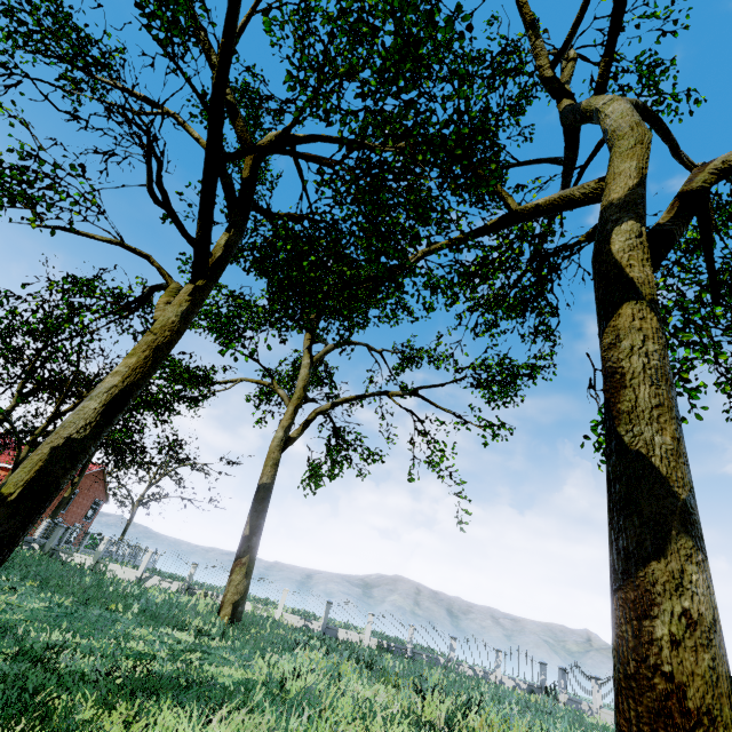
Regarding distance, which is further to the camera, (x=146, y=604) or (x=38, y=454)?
(x=146, y=604)

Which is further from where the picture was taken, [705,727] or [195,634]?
[195,634]

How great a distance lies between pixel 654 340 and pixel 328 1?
47.3ft

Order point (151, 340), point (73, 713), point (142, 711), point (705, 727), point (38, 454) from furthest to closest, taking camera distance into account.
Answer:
point (151, 340)
point (38, 454)
point (142, 711)
point (73, 713)
point (705, 727)

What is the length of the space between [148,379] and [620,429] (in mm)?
8057

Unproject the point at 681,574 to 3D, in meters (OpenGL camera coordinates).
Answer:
(2.88, -1.90, -3.34)

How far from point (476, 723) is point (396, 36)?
641 inches

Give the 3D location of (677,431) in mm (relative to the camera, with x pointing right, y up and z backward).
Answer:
(3483, -735, -4090)

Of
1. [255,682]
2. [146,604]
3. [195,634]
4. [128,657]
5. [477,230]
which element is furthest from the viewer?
[146,604]

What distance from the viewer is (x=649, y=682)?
10.2ft

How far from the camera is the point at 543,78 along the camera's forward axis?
37.5 ft

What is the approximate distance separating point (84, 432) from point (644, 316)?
8.76m

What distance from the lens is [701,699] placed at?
2920mm

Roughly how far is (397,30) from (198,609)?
903 inches

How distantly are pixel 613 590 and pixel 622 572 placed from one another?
0.66 feet

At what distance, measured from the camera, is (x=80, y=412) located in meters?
6.46

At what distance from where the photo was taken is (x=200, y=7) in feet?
30.3

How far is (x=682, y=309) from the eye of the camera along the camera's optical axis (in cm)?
958

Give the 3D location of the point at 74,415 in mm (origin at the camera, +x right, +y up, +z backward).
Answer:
(-5095, -871, -6406)

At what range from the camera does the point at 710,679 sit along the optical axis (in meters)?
2.97

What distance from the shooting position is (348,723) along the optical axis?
6633mm

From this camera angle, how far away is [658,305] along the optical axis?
4.92 m
